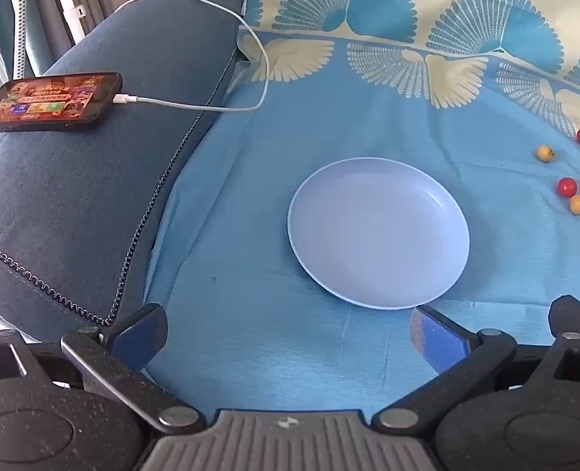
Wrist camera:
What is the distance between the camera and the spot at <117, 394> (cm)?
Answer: 6.5 cm
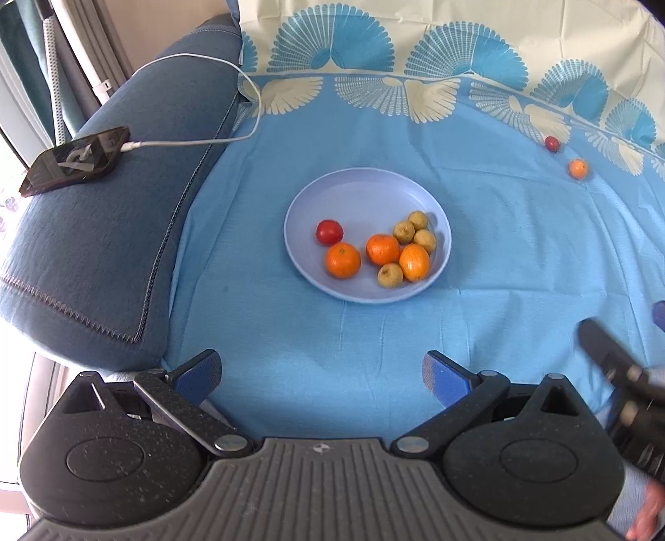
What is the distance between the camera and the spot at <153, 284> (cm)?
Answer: 30.4 cm
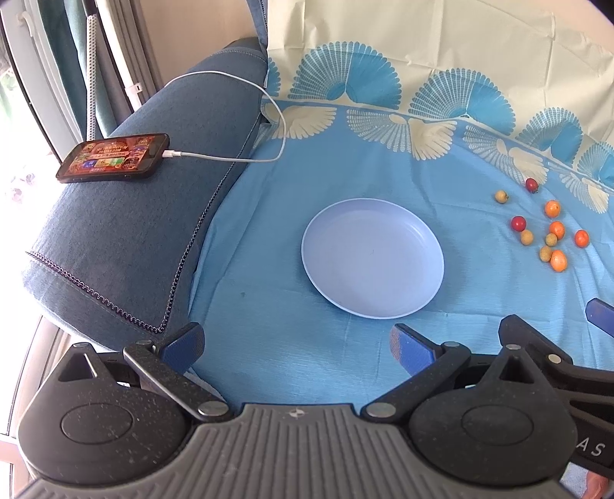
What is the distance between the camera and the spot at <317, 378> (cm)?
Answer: 29.2 cm
